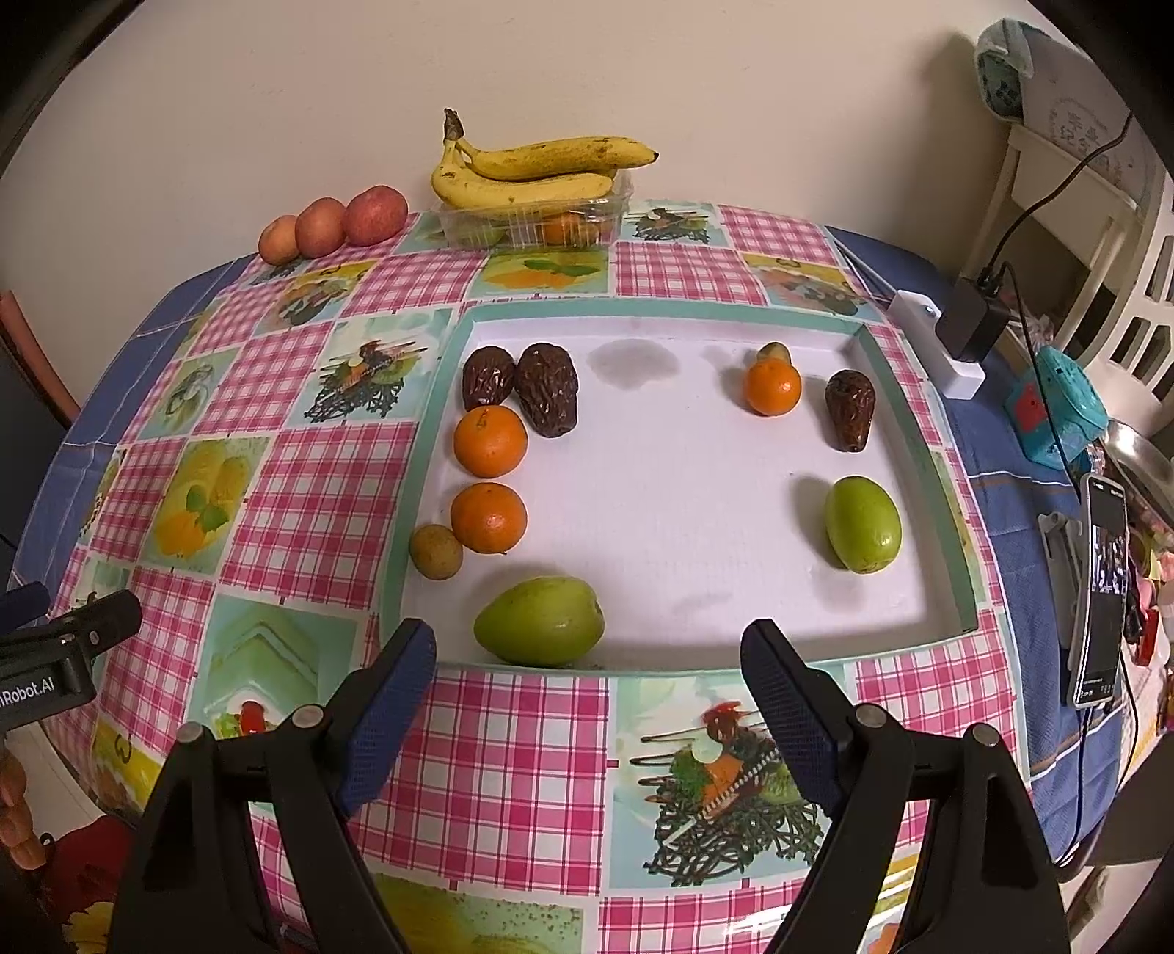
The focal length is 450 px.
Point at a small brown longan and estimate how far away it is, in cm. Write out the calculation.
Position in the image: (435, 551)
Opposite edges: (436, 524), (436, 580)
Apparent size = 580 - 524 = 56 px
Real size ≈ 2.7 cm
Distance = focal length · real size / apparent size = 450 · 2.7 / 56 = 21.7 cm
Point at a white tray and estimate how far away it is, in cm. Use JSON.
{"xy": [661, 323], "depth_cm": 29.1}
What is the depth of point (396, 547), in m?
0.199
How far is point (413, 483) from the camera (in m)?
0.219
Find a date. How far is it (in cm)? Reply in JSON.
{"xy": [850, 408], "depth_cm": 23.3}
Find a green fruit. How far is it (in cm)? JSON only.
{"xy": [540, 621], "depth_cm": 16.8}
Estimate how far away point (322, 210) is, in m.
0.389
